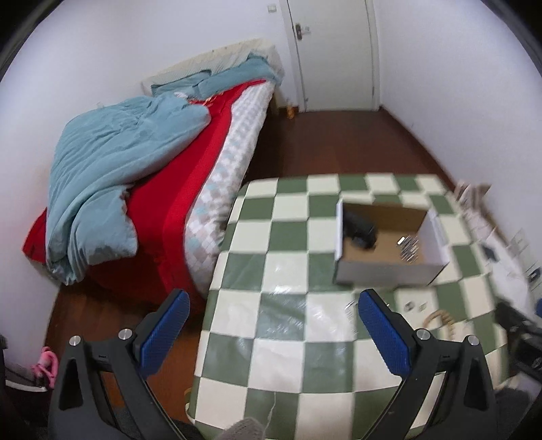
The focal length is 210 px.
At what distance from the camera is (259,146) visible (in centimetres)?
158.4

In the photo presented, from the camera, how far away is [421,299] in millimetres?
256

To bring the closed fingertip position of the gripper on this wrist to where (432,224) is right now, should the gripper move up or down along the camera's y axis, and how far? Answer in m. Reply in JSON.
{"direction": "up", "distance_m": 0.044}

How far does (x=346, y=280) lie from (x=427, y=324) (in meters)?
0.156

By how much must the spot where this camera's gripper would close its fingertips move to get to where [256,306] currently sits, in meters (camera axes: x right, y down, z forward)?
(-0.025, 0.085, 0.178)

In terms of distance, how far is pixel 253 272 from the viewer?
1.148ft

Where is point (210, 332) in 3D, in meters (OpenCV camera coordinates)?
(-0.099, 0.162, 0.289)

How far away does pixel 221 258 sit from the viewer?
1.248 ft

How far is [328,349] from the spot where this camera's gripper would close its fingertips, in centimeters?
19.1

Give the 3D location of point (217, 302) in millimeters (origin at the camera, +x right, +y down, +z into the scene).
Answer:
(-91, 121, 322)

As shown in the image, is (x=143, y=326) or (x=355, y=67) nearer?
(x=143, y=326)

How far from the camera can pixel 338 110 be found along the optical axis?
6.379 feet

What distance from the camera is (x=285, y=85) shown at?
5.832 ft

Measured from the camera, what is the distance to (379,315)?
8.1 centimetres

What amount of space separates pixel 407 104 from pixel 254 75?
1.336m

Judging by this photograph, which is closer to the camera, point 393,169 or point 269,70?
point 393,169

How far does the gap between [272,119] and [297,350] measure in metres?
2.177

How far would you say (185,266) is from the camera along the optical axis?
0.420 meters

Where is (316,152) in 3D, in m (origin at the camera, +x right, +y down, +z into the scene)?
(0.315, -0.555, 1.391)

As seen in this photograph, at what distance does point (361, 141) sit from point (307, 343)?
5.192 ft

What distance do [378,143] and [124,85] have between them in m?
2.870

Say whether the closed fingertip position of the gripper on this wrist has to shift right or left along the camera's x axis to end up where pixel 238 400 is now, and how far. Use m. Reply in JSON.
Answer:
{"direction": "left", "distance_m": 0.047}

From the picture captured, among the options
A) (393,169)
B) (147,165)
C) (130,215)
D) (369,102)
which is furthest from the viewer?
(369,102)

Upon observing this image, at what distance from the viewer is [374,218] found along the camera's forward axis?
13.28 inches

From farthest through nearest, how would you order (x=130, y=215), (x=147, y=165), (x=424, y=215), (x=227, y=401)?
(x=147, y=165) → (x=130, y=215) → (x=424, y=215) → (x=227, y=401)

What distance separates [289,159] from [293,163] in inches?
2.89

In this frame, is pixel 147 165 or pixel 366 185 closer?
pixel 366 185
